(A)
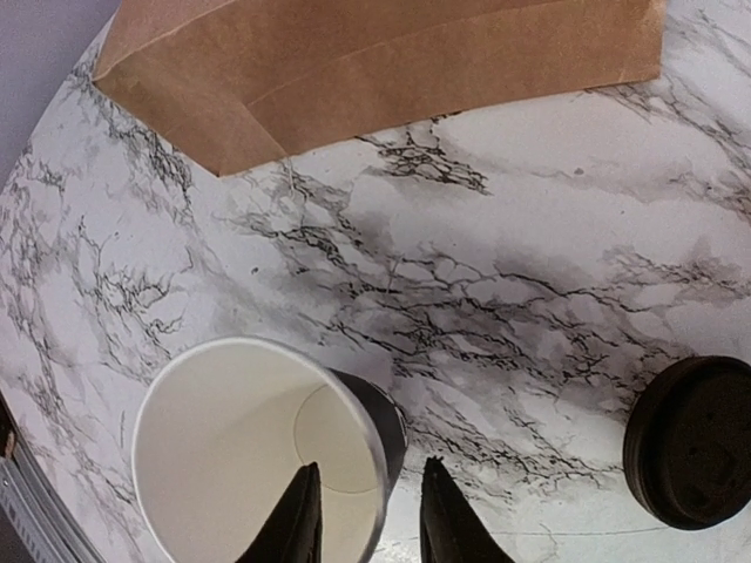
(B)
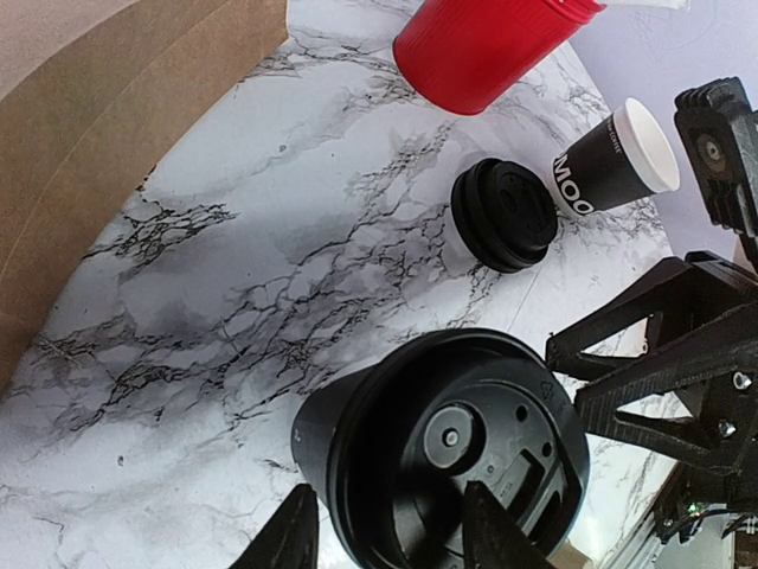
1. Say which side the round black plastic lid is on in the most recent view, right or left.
right
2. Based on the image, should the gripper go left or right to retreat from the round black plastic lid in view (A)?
left
